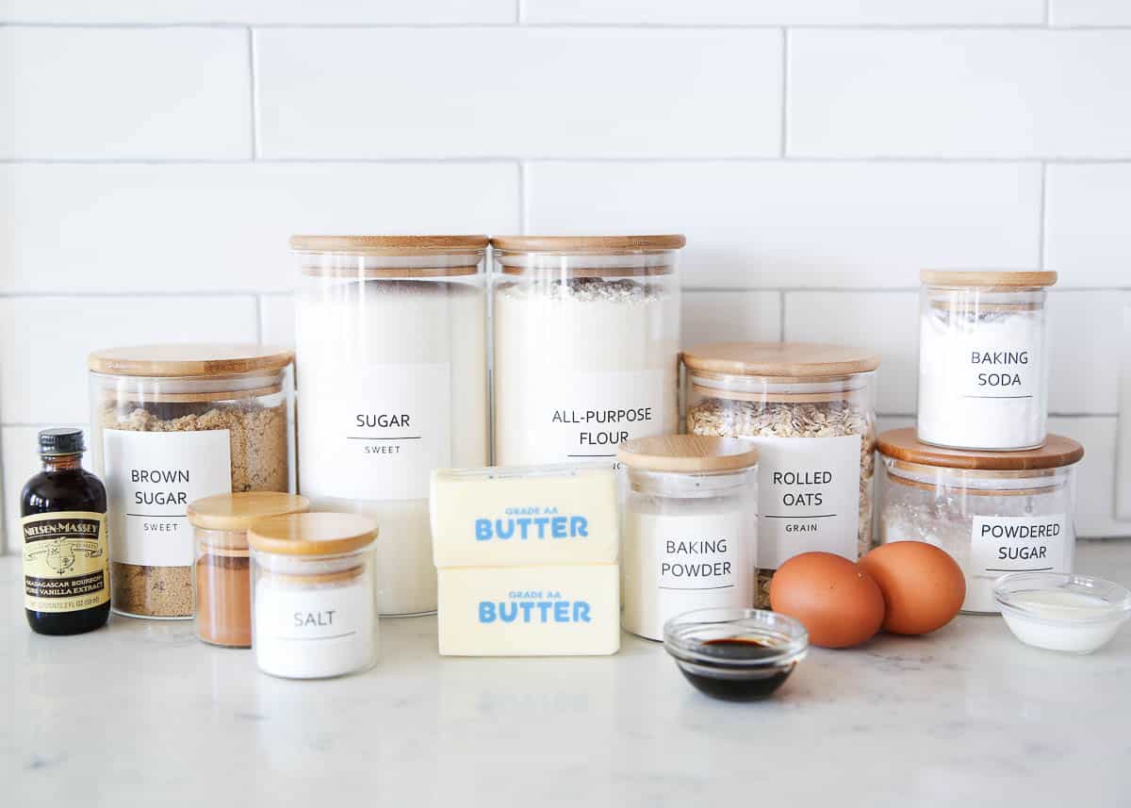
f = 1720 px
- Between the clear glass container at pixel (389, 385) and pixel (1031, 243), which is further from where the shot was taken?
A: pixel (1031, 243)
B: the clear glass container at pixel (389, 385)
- A
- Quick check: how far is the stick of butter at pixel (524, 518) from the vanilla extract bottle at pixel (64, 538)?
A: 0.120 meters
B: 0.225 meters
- B
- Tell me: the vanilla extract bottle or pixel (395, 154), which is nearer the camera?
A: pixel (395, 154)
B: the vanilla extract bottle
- B
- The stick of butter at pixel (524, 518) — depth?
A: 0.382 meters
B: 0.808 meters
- B
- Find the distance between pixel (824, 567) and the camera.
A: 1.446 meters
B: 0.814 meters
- B
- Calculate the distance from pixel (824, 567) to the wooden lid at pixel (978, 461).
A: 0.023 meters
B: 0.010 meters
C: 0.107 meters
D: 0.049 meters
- C
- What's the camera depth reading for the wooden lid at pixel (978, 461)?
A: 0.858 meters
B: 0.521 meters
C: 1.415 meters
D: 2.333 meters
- A
